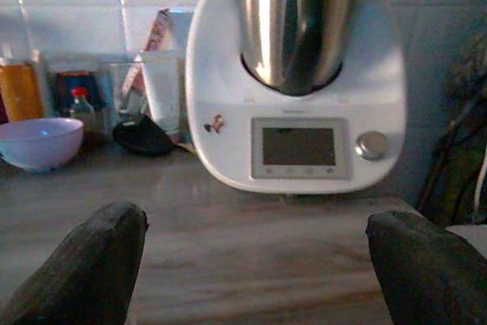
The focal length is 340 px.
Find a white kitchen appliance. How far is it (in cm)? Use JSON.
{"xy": [287, 118], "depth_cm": 42.7}
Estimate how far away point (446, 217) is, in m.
0.62
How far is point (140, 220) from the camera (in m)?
0.09
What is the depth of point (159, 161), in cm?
55.5
